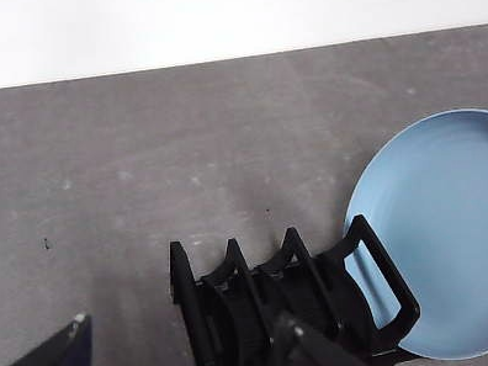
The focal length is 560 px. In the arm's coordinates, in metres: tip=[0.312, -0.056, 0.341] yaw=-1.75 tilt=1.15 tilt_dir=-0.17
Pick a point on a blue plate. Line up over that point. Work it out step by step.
Blue plate: at (459, 233)
Where the gripper would land: below the image
Gap right in the image ≈ 0.227 m
Gap up in the image ≈ 0.250 m
Image right, in the arm's axes = (cos(yaw), sin(yaw)) = (cos(-1.75), sin(-1.75)) = (-0.178, -0.984)
Image up, in the arm's axes = (-sin(yaw), cos(yaw)) = (0.984, -0.178)
Move = gap right * image right + gap up * image up = 0.227 * (-0.178, -0.984) + 0.250 * (0.984, -0.178) = (0.206, -0.268) m
Target = tip + move = (0.312, -0.056) + (0.206, -0.268) = (0.518, -0.324) m
Distance to move = sqrt(0.206^2 + (-0.268)^2) = 0.338 m
Lined up before moving (within 0.02 m)? 0.338 >= 0.02, so no
